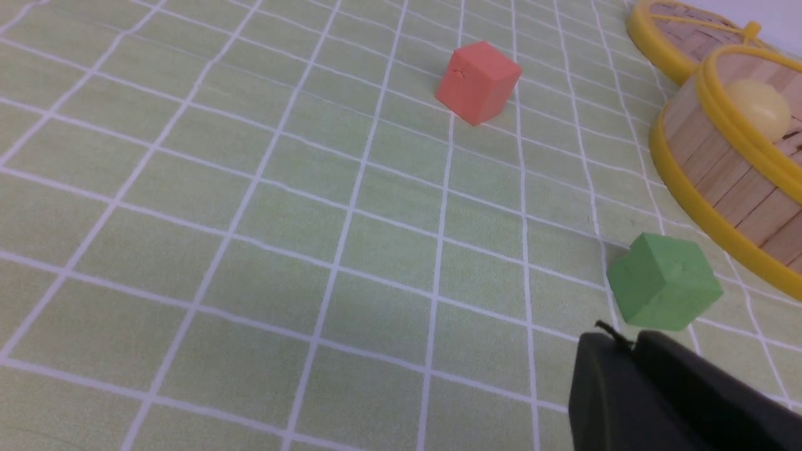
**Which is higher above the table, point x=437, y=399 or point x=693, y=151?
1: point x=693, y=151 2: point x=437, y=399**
1

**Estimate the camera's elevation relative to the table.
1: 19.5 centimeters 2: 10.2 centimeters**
1

